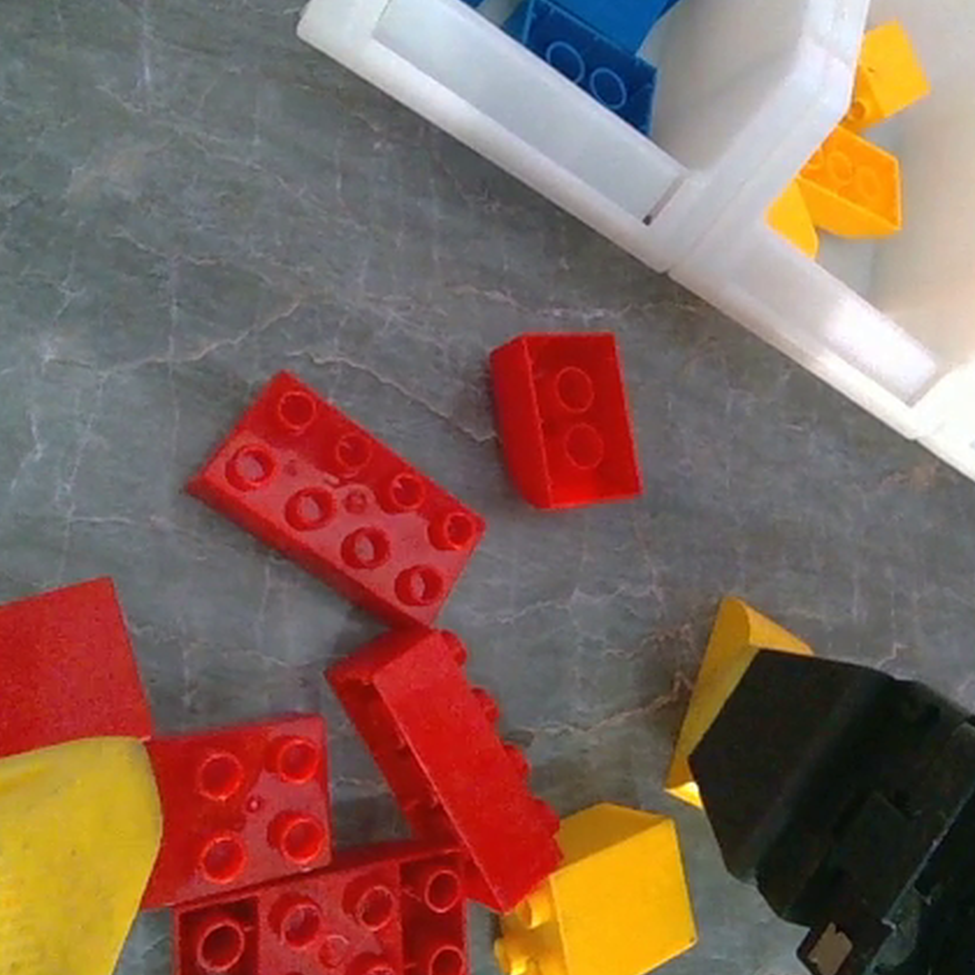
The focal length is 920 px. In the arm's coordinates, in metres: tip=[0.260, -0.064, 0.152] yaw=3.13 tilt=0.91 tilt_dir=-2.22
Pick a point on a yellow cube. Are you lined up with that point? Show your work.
Yellow cube: pixel (602, 904)
Spot straight below the gripper: (248, 722)
Error right in the picture ≈ 0.083 m
Error up in the picture ≈ -0.044 m
Picture right, in the arm's axes = (cos(yaw), sin(yaw)) = (cos(3.13), sin(3.13)) = (-1.000, 0.012)
Picture up, in the arm's axes = (-sin(yaw), cos(yaw)) = (-0.012, -1.000)
Move = error right * picture right + error up * picture up = 0.083 * (-1.000, 0.012) + (-0.044) * (-0.012, -1.000) = (-0.082, 0.045) m
Target = tip + move = (0.260, -0.064) + (-0.082, 0.045) = (0.178, -0.019) m
Length of the move = sqrt((-0.082)^2 + 0.045^2) = 0.094 m
Lined up (within 0.02 m)? 0.094 >= 0.02, so no
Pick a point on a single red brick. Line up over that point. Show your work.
Single red brick: pixel (562, 416)
Spot straight below the gripper: (248, 722)
Error right in the picture ≈ 0.078 m
Error up in the picture ≈ 0.078 m
Picture right, in the arm's axes = (cos(yaw), sin(yaw)) = (cos(3.13), sin(3.13)) = (-1.000, 0.012)
Picture up, in the arm's axes = (-sin(yaw), cos(yaw)) = (-0.012, -1.000)
Move = error right * picture right + error up * picture up = 0.078 * (-1.000, 0.012) + 0.078 * (-0.012, -1.000) = (-0.079, -0.077) m
Target = tip + move = (0.260, -0.064) + (-0.079, -0.077) = (0.181, -0.141) m
Length of the move = sqrt((-0.079)^2 + (-0.077)^2) = 0.110 m
Lined up already (within 0.02 m)? 0.110 >= 0.02, so no
